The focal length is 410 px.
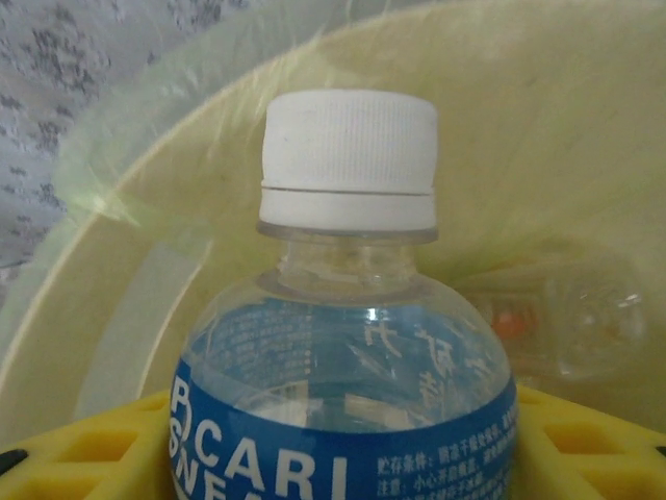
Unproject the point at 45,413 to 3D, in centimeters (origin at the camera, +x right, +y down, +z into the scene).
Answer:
(-8.1, 4.5, 11.2)

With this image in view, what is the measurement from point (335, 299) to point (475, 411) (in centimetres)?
2.8

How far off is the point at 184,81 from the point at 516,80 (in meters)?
0.113

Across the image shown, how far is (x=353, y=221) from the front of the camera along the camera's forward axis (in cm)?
7.1

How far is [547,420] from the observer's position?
7.1cm

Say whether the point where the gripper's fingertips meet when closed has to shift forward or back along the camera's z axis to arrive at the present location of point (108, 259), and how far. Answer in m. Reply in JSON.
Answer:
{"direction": "forward", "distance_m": 0.030}

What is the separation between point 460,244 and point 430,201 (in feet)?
0.550

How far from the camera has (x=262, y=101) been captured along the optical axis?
0.442 ft

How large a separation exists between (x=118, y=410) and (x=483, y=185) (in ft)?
0.581

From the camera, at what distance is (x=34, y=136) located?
327 millimetres

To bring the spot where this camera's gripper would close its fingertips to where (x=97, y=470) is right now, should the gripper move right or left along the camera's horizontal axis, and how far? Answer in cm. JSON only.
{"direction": "left", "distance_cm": 3.6}

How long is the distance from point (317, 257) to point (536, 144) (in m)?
0.134

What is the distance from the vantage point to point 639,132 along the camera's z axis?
0.142m

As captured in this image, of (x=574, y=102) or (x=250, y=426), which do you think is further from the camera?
(x=574, y=102)

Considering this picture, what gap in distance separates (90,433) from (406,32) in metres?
0.137

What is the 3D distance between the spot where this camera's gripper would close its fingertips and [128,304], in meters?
0.084

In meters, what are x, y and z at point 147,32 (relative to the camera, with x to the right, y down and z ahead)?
(-0.123, -0.143, 0.264)

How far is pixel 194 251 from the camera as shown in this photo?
15.3 centimetres

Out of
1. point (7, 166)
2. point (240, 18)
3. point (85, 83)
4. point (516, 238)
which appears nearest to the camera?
point (240, 18)

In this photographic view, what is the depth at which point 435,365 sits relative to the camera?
0.063 metres

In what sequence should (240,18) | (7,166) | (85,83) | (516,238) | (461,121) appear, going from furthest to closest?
(7,166) > (85,83) > (516,238) > (461,121) > (240,18)

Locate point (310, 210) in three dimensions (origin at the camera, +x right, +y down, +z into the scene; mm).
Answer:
(-4, -7, 71)

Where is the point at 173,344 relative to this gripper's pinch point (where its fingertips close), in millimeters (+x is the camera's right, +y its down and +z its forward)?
(-67, 3, 72)

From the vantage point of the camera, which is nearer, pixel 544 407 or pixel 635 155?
pixel 544 407

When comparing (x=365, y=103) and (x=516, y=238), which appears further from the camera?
(x=516, y=238)

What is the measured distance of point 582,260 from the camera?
0.210 meters

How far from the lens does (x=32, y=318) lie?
111 mm
